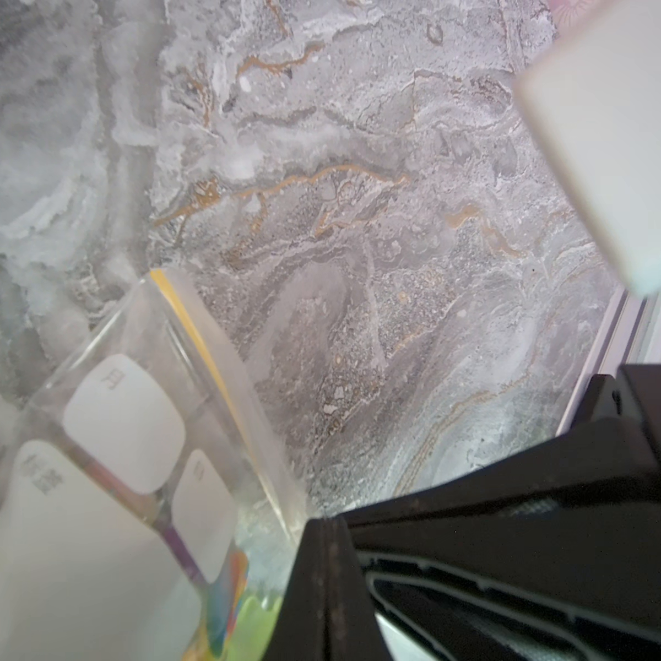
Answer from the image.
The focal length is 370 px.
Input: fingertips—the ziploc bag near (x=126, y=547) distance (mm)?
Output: 46 millimeters.
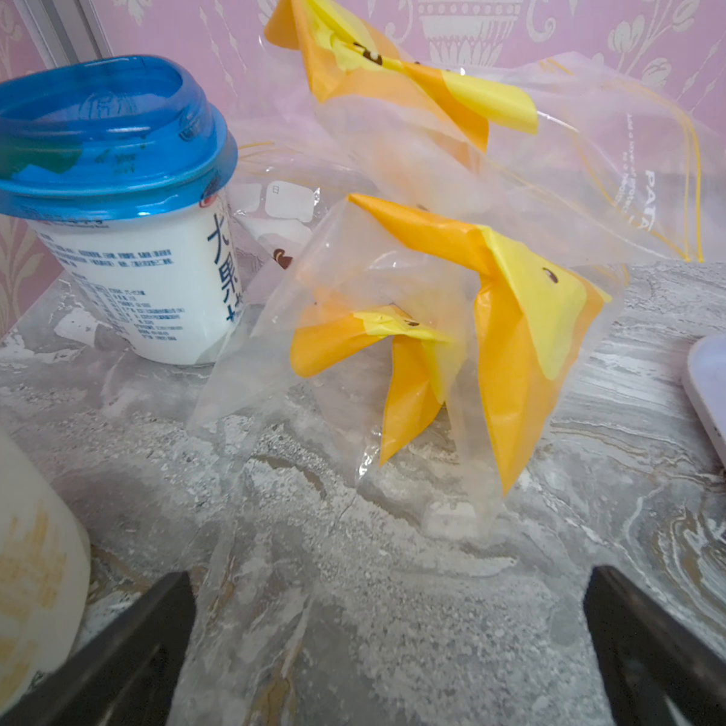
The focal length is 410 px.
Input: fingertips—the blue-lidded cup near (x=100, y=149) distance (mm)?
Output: 159 millimeters.
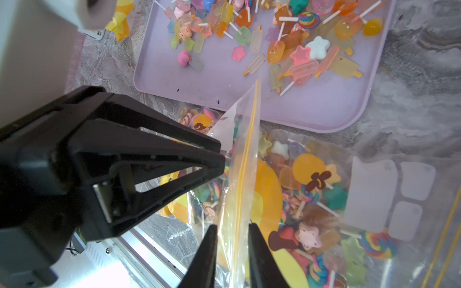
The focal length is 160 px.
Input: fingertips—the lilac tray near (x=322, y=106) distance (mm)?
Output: 156 millimeters.
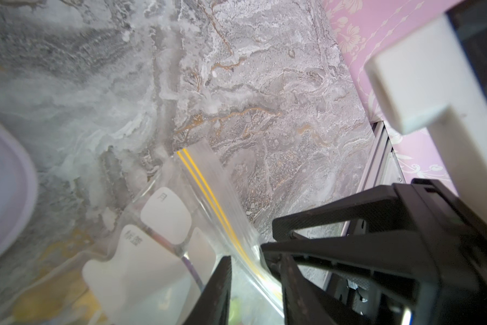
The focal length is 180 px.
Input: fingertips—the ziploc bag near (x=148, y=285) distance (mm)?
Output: 50 millimeters.
